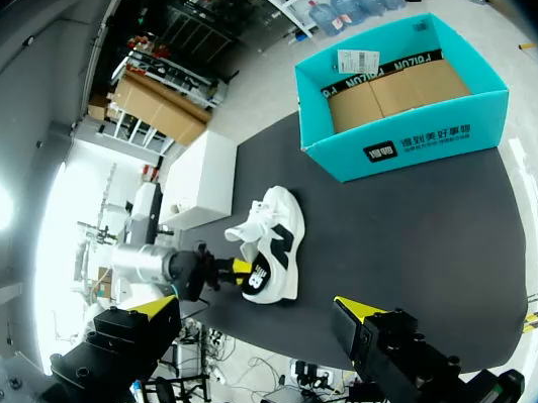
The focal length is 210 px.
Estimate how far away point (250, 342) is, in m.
0.546
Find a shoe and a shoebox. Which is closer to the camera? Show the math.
Shoe: pixel (272, 231), depth ≈ 46.7 cm
Shoebox: pixel (410, 93), depth ≈ 33.3 cm
Compare the depths: 33.3 < 46.7
Answer: shoebox
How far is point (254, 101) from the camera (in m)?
2.350
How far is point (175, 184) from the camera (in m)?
0.940
